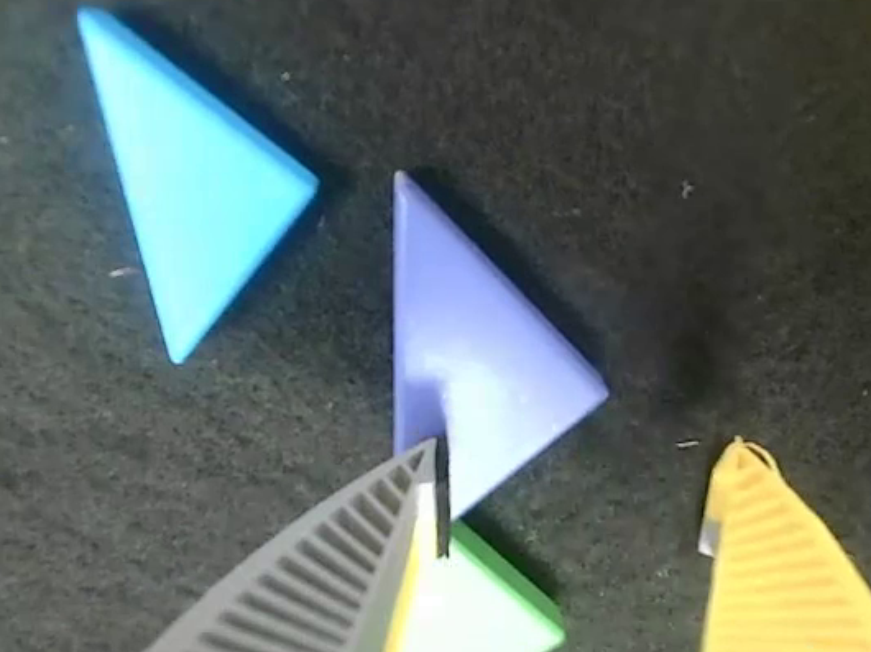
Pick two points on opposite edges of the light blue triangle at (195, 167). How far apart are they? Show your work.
True size ≈ 2.0 cm
Opposite edges: (123, 188), (276, 145)
Apparent size = √((276 − 123)² + (188 − 145)²) = 159 px
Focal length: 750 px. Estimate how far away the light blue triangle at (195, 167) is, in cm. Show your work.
Depth = focal length × true size / apparent size = 750 × 2.0 / 159 = 9.4 cm
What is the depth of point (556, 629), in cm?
13.4
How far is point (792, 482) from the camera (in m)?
0.132
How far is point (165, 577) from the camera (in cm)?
13.5
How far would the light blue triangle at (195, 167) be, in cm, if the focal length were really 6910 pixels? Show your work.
Depth = focal length × true size / apparent size = 6910 × 2.0 / 159 = 86.9 cm
